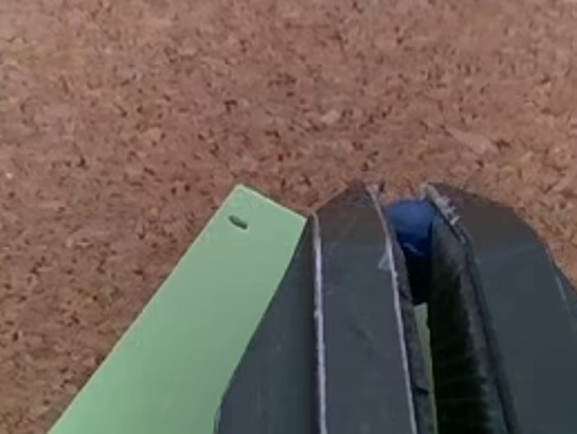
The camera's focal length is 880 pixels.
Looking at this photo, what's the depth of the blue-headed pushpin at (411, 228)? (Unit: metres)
The depth is 0.094 metres.
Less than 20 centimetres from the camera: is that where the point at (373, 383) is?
yes
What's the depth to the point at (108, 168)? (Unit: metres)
It's 0.127 metres away.
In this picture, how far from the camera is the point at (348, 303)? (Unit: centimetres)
It's about 7.5 centimetres away.
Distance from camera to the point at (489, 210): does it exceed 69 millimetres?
yes
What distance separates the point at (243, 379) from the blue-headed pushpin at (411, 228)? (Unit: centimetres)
Just about 3.1 centimetres.
